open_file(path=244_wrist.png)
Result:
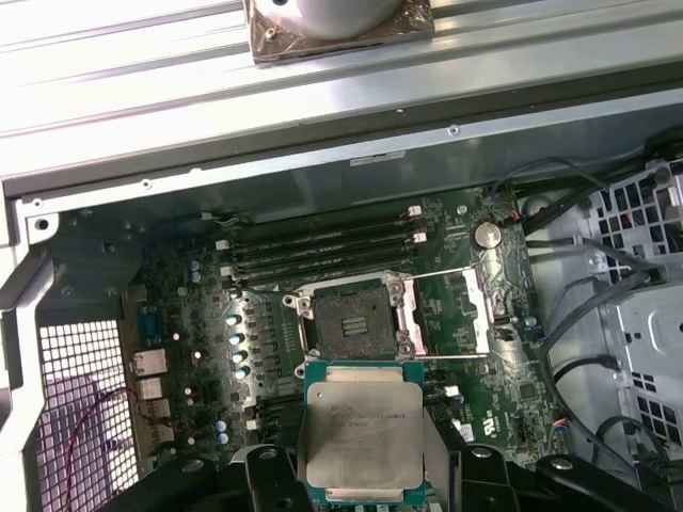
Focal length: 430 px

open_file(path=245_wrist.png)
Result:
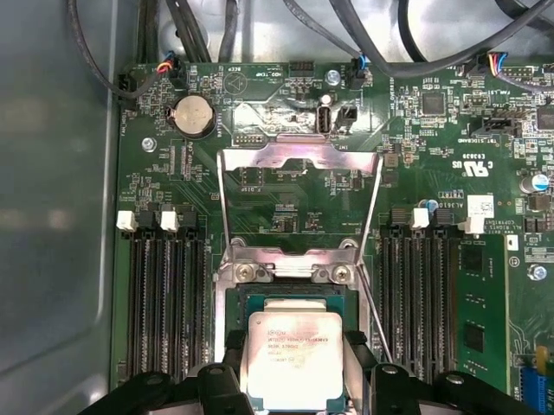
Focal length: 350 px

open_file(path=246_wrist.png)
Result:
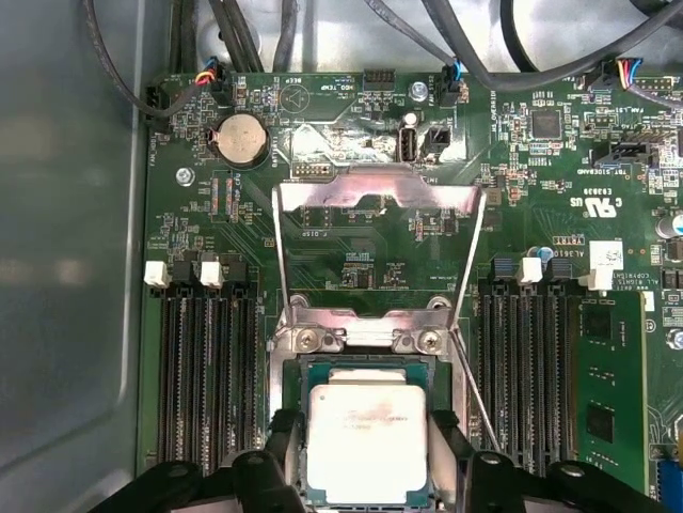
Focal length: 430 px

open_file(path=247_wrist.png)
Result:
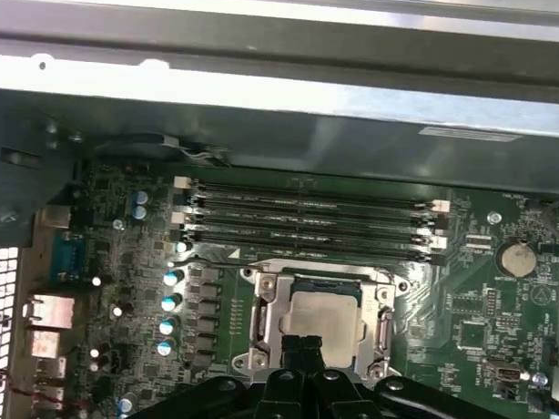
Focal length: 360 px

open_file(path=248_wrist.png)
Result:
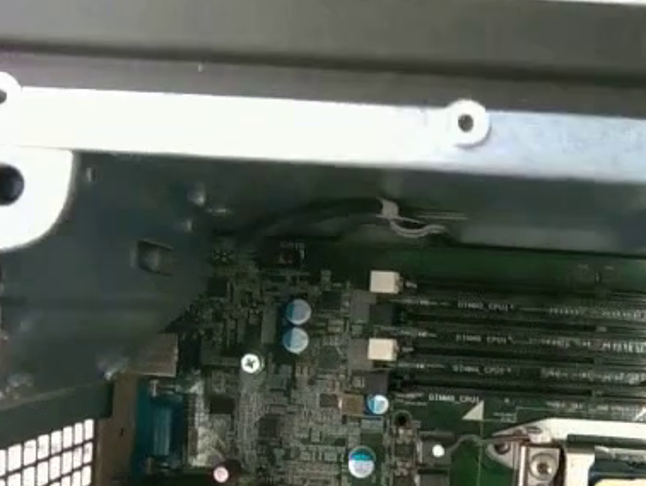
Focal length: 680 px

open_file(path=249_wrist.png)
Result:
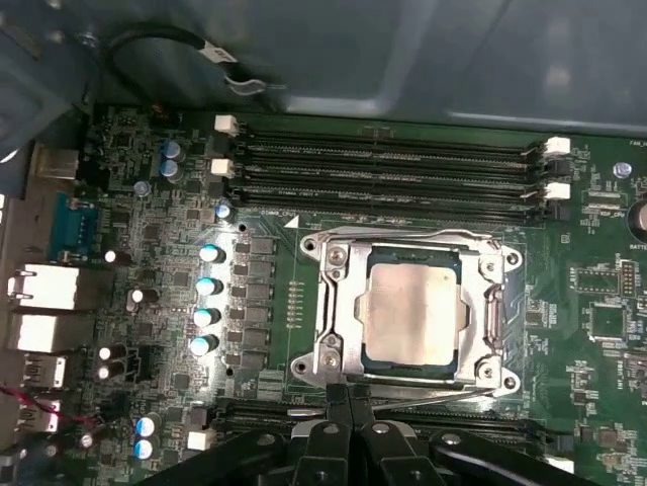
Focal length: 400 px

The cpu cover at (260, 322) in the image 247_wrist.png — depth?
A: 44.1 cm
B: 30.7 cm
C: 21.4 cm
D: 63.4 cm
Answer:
C
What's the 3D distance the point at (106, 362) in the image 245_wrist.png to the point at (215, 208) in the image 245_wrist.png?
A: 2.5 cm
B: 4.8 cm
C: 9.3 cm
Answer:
C
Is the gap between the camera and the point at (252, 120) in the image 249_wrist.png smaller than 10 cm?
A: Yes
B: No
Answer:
B
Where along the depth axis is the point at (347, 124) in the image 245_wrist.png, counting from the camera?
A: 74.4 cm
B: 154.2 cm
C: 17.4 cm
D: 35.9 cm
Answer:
C
